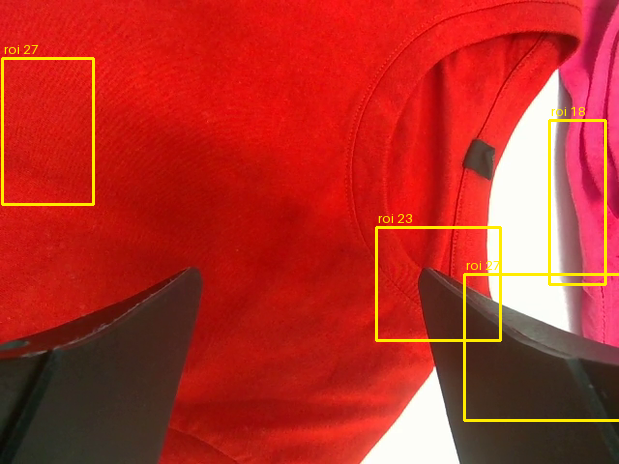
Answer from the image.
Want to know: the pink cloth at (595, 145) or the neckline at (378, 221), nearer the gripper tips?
neckline
